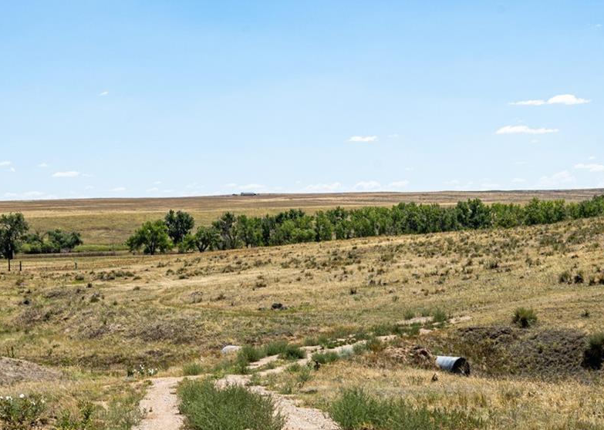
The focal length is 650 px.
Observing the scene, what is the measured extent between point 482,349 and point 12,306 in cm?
4566

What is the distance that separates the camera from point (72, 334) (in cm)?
4481

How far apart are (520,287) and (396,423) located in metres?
30.8

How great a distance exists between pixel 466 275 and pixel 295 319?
15608 millimetres

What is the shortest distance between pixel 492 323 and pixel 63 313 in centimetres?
3439

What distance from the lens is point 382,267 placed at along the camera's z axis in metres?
61.3

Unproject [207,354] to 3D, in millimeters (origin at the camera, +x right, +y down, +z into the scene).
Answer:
(-5393, 7811, 36321)

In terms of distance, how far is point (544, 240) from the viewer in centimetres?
6212

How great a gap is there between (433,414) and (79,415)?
9.80 m

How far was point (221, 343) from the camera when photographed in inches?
1506

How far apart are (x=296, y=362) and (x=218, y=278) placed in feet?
128

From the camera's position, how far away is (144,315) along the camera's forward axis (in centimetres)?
4623

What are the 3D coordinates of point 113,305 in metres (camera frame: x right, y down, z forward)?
(-15.43, 7.45, 51.57)

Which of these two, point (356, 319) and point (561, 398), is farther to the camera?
point (356, 319)

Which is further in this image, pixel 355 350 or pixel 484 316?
pixel 484 316

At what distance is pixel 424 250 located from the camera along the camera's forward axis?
68.2 meters

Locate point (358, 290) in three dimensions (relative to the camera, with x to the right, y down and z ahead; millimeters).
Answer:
(4118, 5928, 52236)

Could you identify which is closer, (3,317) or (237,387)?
(237,387)

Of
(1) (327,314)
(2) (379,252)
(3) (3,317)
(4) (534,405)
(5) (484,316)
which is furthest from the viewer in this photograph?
(2) (379,252)

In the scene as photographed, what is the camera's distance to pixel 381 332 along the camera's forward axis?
34805 mm

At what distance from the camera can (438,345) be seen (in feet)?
101

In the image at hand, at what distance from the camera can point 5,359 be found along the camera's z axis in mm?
31880

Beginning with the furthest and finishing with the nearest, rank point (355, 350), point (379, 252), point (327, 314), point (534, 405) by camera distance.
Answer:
point (379, 252)
point (327, 314)
point (355, 350)
point (534, 405)
